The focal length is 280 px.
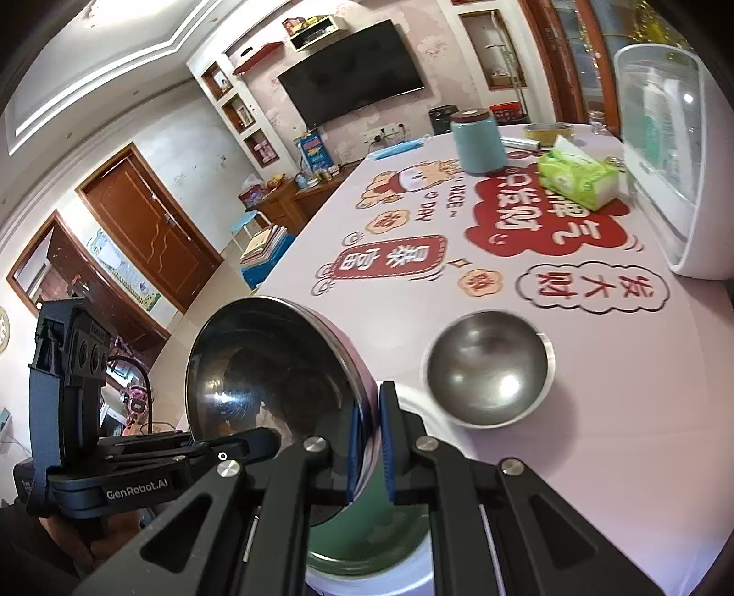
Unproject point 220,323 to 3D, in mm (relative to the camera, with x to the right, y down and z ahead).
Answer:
(-87, 5, 150)

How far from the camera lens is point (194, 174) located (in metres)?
2.783

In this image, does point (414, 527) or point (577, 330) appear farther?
point (577, 330)

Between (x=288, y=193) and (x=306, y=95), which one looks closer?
(x=306, y=95)

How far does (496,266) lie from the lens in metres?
0.347

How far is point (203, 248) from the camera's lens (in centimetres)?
308.2

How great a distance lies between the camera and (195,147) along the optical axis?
105.83 inches

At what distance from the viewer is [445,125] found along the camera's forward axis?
5.030 feet

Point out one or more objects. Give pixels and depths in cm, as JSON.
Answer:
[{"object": "small steel bowl", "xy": [491, 367], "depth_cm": 22.8}]

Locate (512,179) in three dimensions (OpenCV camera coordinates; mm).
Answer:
(292, -277, 467)

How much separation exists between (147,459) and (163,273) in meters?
3.545

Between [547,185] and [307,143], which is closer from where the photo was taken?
[547,185]

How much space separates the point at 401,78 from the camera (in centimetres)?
149.1

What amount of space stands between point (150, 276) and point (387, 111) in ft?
9.696

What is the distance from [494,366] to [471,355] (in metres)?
0.024

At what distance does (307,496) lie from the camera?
6.1 centimetres

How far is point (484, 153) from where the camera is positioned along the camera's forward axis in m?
0.475

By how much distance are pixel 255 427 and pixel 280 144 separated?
2812 mm
